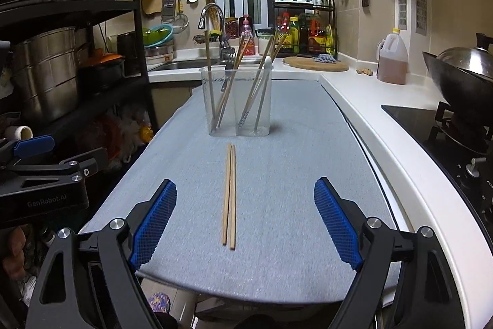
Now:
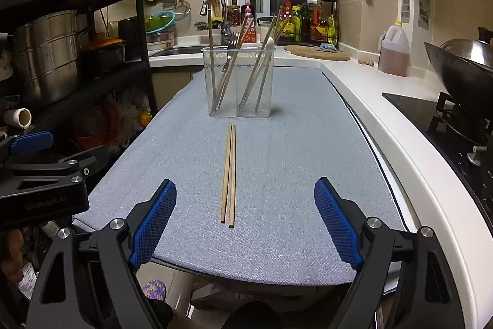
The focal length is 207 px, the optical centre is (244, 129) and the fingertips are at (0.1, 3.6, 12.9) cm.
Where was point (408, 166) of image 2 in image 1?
[407, 184]
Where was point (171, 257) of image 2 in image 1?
[175, 278]
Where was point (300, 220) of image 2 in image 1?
[299, 240]
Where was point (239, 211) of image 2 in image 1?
[240, 233]
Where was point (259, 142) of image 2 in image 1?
[259, 161]
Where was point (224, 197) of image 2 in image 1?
[225, 220]
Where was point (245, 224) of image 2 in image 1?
[246, 246]
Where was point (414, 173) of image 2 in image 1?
[412, 191]
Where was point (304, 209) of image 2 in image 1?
[303, 230]
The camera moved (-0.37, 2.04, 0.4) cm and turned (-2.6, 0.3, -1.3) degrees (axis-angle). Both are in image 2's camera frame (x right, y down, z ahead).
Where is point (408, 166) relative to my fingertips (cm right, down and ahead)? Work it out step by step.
Same point in image 1: (407, 184)
Lens distortion: too large to triangulate
Depth by eye: about 22.7 cm
Right of the camera: about 23.9 cm
Down from the camera: about 5.4 cm
Offset = (right, down, depth) - fingertips = (23.9, 5.4, 22.7) - (0.1, 3.6, 12.9) = (23.8, 1.8, 9.8) cm
If I closed now, would that point be between the fingertips? no
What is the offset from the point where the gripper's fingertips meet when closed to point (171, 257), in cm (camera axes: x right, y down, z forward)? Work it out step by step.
Same point in image 1: (175, 278)
Lens distortion: too large to triangulate
Depth by eye: about 18.3 cm
Right of the camera: about -8.0 cm
Down from the camera: about 14.0 cm
Offset = (right, down, depth) - fingertips = (-8.0, 14.0, 18.3) - (0.1, 3.6, 12.9) = (-8.1, 10.4, 5.4) cm
If I closed now, would that point be between the fingertips? no
